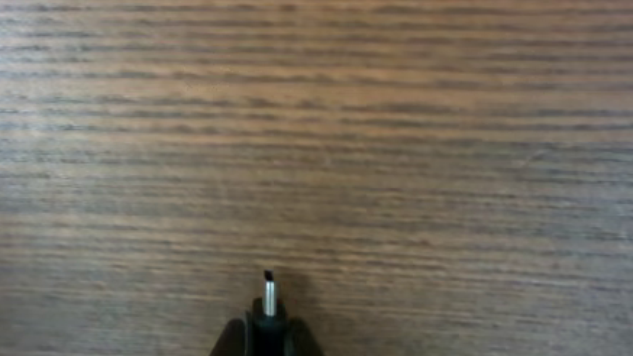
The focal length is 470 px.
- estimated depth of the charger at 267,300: 9.3 cm
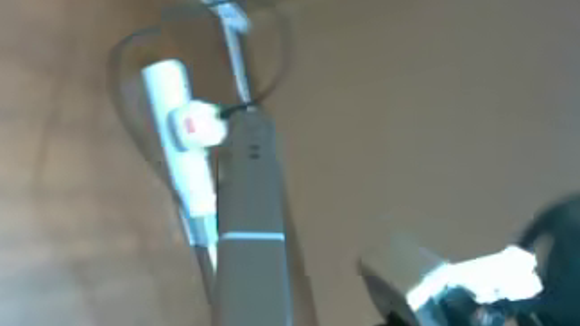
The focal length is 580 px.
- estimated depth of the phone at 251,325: 7.5 cm
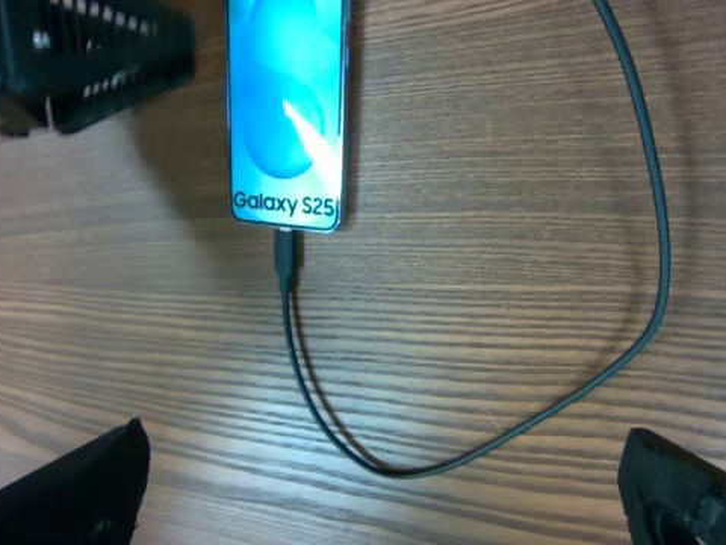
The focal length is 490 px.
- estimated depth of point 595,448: 22.4 cm
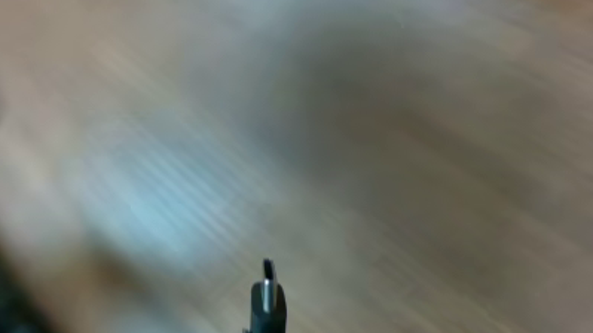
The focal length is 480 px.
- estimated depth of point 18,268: 40.5 cm
